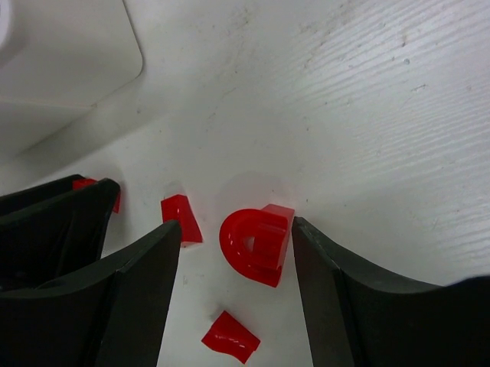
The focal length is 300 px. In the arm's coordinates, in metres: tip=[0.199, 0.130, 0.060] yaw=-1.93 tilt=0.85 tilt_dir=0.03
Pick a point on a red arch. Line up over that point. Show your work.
Red arch: at (253, 245)
Spot straight below the gripper: (256, 214)
Error right in the image: about -0.006 m
Error up in the image: about -0.021 m
Image right, in the arm's axes = (cos(yaw), sin(yaw)) = (cos(-1.93), sin(-1.93)) = (-0.352, -0.936)
Image up, in the arm's axes = (-sin(yaw), cos(yaw)) = (0.936, -0.352)
Move = error right * image right + error up * image up = -0.006 * (-0.352, -0.936) + (-0.021) * (0.936, -0.352) = (-0.018, 0.013) m
New position = tip + move = (0.199, 0.130) + (-0.018, 0.013) = (0.181, 0.143) m
Length of the move = sqrt((-0.018)^2 + 0.013^2) = 0.022 m
Lined up before moving (within 0.02 m)? 0.022 >= 0.02, so no
